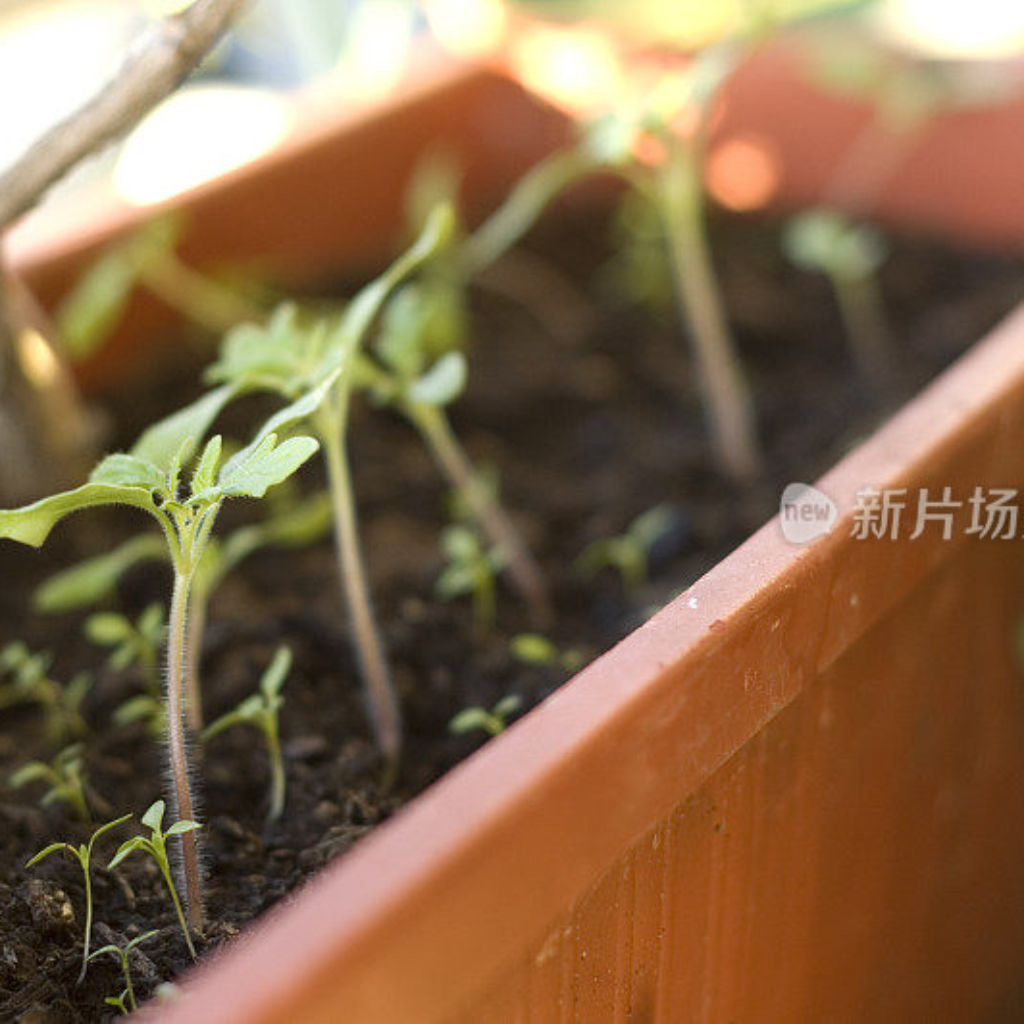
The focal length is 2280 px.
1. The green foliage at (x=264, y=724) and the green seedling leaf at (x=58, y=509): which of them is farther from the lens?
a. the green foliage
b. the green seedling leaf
a
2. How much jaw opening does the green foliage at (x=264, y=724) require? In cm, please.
0.9 cm
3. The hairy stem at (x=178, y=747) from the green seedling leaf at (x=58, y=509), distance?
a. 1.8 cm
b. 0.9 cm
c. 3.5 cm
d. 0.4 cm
c
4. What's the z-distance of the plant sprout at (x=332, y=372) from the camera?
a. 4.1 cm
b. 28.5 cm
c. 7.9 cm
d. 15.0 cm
b
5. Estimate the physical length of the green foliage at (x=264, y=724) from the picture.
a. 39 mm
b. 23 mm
b
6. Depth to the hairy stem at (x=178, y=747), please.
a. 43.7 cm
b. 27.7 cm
b
